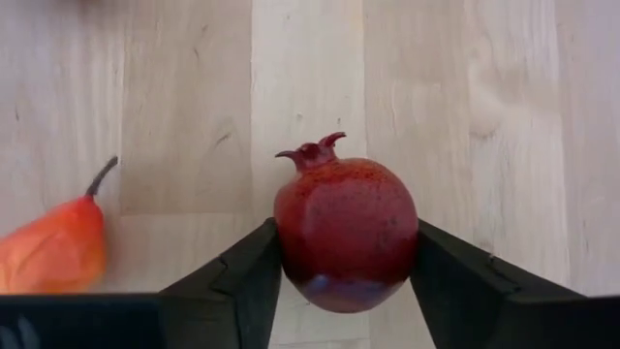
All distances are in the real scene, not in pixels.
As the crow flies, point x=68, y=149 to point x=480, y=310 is 14.1 cm.
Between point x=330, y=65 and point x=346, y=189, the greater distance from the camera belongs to point x=330, y=65.
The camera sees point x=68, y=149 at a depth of 11.6 cm.
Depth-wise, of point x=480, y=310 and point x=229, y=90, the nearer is point x=480, y=310.
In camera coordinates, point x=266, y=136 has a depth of 12.8 cm.
